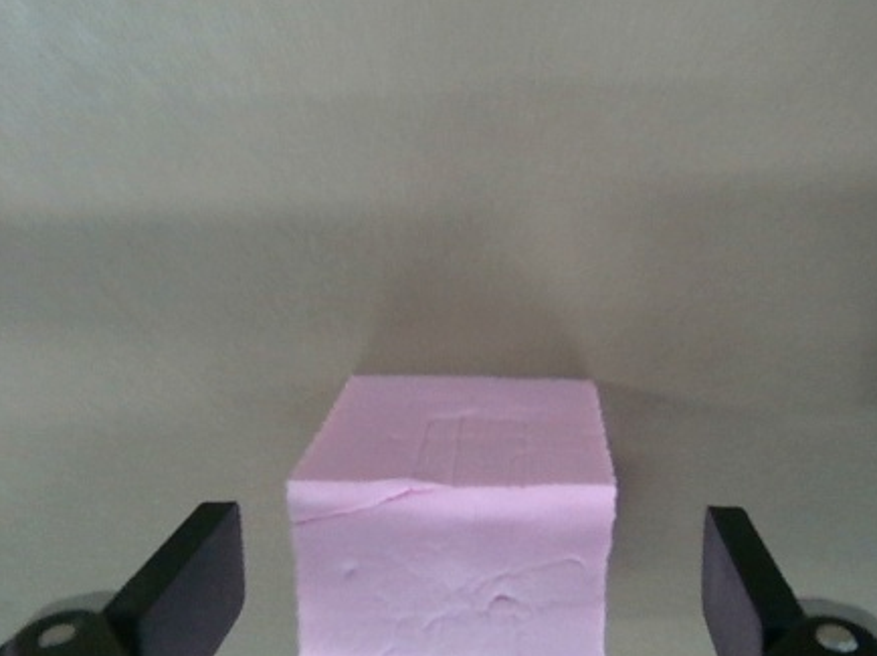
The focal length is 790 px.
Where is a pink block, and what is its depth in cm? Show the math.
Position in the image: (455, 562)
Edges: (294, 553), (609, 553)
Size in pixels = 609 - 294 = 315 px
Actual size ≈ 5.9 cm
Distance = focal length * actual size / size in pixels = 790 * 5.9 / 315 = 14.8 cm
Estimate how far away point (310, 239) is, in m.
0.197
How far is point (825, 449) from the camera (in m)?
0.208
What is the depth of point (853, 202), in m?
0.195
